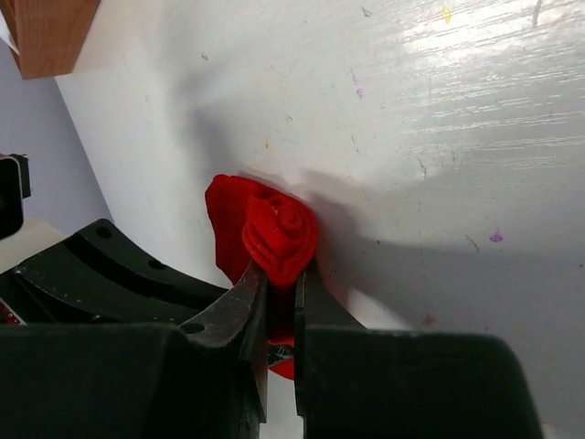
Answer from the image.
Question: Point (290, 199) is how far from the camera?
Answer: The camera sees point (290, 199) at a depth of 14.9 centimeters.

Question: Give me the range from the camera to point (446, 88).
Answer: Point (446, 88) appears at a camera distance of 8.5 centimeters.

Question: Measure the straight-line distance from point (425, 276) to point (14, 337).
Answer: The vector from point (425, 276) to point (14, 337) has a length of 10.3 centimeters.

